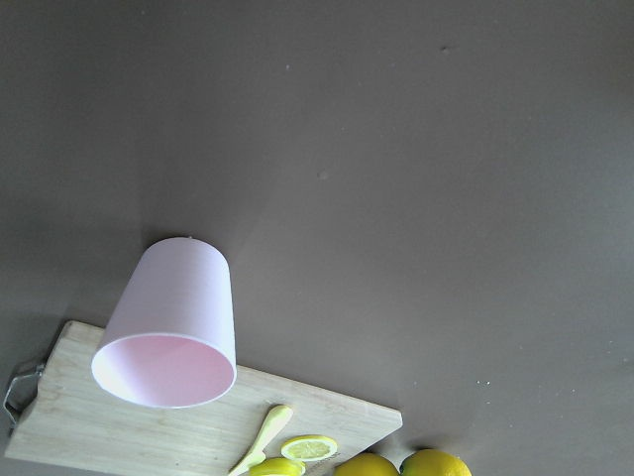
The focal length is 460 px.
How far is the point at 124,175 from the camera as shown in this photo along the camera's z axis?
0.258m

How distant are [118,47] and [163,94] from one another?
28 mm

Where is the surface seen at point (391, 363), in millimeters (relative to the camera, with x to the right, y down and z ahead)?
(66, 114, 413)

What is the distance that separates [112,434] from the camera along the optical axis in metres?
0.435

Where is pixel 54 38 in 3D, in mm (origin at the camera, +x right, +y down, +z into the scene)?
(-119, -89, 206)

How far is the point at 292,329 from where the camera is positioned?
0.368m

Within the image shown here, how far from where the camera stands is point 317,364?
0.406 meters

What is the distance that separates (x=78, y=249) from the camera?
29.4cm

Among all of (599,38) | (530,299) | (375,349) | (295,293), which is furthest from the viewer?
(375,349)

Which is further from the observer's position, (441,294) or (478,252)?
(441,294)

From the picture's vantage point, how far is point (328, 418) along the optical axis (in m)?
0.444

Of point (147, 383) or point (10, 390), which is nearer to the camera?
point (147, 383)

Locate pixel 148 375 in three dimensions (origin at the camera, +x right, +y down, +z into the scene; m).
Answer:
(-0.102, 0.083, 0.274)

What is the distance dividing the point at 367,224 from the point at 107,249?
0.551 feet

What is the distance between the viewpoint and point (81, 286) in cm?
31.7

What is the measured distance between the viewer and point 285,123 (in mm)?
242

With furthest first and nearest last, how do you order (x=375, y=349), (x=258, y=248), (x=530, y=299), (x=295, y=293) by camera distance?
(x=375, y=349), (x=530, y=299), (x=295, y=293), (x=258, y=248)

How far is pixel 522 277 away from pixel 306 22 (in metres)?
0.243

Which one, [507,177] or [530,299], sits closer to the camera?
[507,177]

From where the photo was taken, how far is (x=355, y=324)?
36.9cm

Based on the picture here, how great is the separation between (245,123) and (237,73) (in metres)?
0.027

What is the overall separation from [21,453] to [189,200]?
0.366m

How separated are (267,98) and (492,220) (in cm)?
16.7
